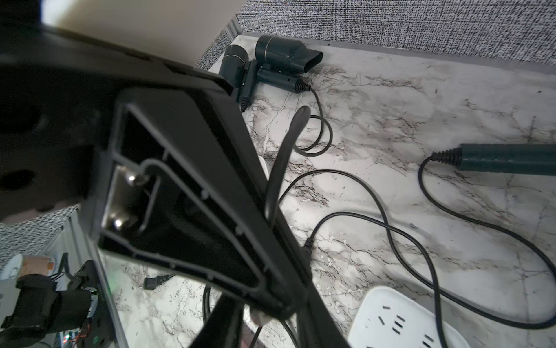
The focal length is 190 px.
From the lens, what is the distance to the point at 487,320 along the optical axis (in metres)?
0.206

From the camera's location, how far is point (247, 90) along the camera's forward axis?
48.7 cm

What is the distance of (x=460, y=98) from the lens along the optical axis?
1.036 feet

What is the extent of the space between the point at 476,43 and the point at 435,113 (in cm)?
12.8

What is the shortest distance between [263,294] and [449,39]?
487 millimetres

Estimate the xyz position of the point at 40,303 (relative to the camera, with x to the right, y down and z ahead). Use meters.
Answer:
(-0.395, 0.216, 0.333)

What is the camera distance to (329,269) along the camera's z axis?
0.918ft

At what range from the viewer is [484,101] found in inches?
11.84

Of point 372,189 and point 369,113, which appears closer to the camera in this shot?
point 372,189

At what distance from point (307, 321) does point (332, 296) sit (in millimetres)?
243

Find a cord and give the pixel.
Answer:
[284, 150]

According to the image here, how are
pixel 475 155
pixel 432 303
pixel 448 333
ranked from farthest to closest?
1. pixel 475 155
2. pixel 432 303
3. pixel 448 333

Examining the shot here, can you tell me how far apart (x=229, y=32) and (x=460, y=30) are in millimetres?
663

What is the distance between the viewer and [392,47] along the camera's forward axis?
0.410 metres

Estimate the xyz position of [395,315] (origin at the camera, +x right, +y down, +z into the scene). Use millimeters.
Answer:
(136, 149, 212)

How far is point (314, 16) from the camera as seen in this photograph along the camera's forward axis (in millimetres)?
492

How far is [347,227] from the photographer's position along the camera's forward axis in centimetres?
29.4

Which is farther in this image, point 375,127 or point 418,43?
point 418,43
